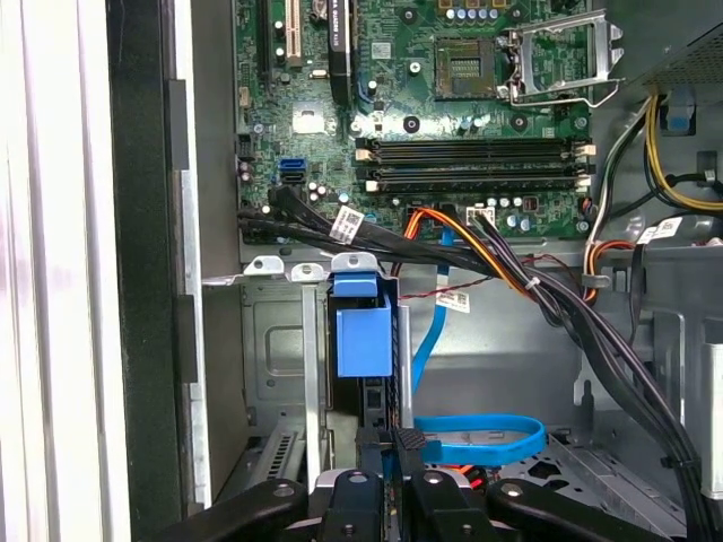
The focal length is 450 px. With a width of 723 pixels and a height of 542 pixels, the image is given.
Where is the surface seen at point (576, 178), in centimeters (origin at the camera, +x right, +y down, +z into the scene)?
(14.5, -6.5, 29.6)

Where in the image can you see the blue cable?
(480, 434)

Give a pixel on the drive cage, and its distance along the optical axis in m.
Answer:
(277, 351), 0.325 m

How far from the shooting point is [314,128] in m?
0.31

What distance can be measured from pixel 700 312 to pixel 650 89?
0.523 ft

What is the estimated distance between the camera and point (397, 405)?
18.4 cm

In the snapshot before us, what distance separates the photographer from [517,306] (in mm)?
332

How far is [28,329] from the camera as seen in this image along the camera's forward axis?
32.9cm

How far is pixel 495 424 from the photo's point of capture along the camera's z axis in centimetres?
21.4

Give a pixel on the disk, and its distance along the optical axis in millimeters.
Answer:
(362, 340), 172 millimeters

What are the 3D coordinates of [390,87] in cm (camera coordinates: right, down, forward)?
(2.2, -13.0, 30.9)

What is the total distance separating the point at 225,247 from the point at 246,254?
4.7 cm

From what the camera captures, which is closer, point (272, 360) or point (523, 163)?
point (523, 163)

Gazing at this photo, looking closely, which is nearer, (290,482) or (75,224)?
(290,482)

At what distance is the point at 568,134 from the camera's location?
1.021ft

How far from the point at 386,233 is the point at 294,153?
0.11 meters

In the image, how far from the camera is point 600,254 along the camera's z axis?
0.29 metres

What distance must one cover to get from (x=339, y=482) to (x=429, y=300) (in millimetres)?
228

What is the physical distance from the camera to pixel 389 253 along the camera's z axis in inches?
9.85

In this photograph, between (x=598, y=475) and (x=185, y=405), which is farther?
(x=598, y=475)
